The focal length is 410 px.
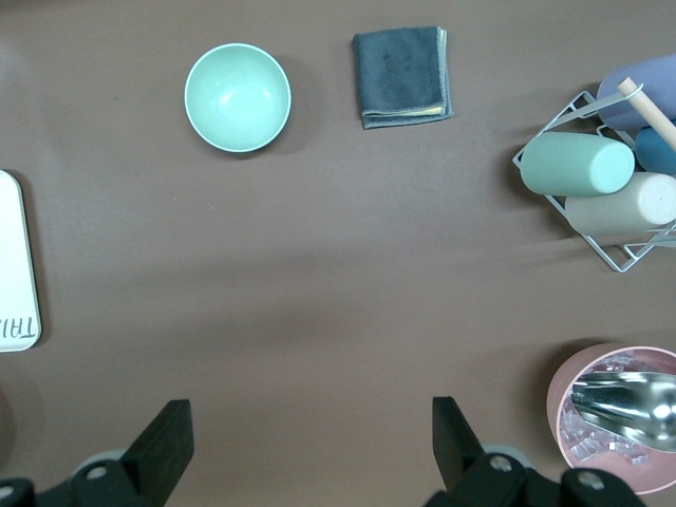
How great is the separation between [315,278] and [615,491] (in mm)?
509

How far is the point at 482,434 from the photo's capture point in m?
0.611

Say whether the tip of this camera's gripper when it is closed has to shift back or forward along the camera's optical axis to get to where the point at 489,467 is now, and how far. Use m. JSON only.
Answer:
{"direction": "back", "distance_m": 0.061}

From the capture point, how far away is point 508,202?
575mm

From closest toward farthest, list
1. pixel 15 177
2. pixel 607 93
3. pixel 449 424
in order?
pixel 449 424, pixel 607 93, pixel 15 177

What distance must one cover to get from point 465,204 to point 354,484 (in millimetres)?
452

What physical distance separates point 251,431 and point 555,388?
43.7 centimetres

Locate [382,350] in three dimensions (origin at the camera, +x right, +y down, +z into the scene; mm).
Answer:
(62, 139, 600)

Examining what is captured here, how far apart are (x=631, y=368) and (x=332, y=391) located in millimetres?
413

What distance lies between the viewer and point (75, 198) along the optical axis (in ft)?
1.915

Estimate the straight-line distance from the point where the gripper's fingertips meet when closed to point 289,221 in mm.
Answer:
437

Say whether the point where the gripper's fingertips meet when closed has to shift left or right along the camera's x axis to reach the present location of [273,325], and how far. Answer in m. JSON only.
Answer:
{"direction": "left", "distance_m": 0.088}

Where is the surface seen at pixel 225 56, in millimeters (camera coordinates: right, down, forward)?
(-148, -256, 523)

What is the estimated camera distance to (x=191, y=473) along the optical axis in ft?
2.047

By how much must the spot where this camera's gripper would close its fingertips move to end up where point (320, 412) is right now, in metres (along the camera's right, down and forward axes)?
(-0.019, 0.176, 0.447)

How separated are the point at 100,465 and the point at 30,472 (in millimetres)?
725

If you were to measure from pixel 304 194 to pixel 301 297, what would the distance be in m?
0.147

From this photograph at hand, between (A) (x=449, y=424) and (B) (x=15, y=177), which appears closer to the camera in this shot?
(A) (x=449, y=424)

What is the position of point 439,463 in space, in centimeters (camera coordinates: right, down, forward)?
(3.4, 7.1, 13.9)

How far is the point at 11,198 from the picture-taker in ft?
1.897

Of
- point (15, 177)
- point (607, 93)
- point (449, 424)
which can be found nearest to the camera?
point (449, 424)

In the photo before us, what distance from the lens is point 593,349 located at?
21.59 inches

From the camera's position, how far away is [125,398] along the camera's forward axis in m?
0.614

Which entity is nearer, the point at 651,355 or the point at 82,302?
the point at 651,355

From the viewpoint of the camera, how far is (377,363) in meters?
0.602

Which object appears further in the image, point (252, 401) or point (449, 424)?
point (252, 401)

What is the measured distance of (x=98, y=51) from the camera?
562 millimetres
